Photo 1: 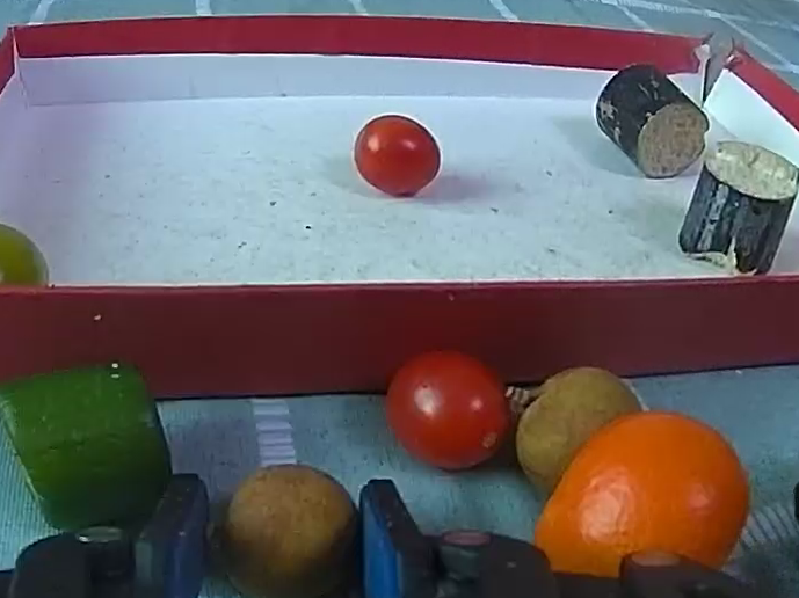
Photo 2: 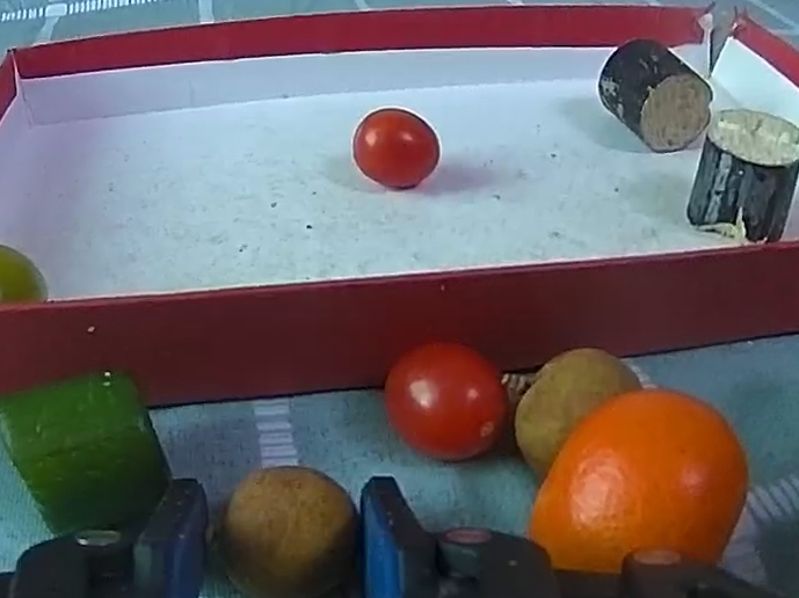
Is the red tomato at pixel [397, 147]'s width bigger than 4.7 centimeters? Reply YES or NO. NO
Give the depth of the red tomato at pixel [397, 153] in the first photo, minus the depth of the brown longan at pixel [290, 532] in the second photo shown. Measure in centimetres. 12.9 centimeters
